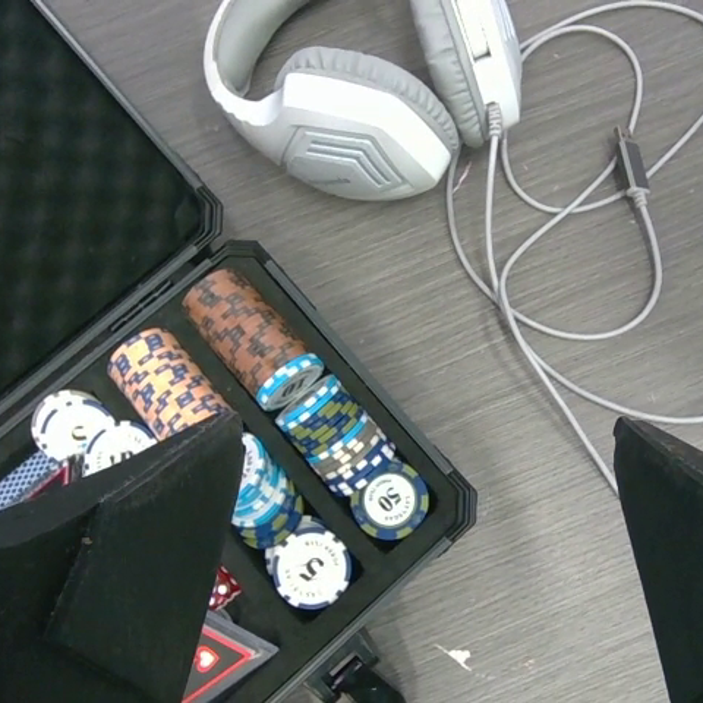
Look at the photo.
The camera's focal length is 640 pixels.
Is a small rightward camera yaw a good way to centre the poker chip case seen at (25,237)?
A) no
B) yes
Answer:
A)
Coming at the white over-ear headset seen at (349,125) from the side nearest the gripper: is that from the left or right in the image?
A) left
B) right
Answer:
B)
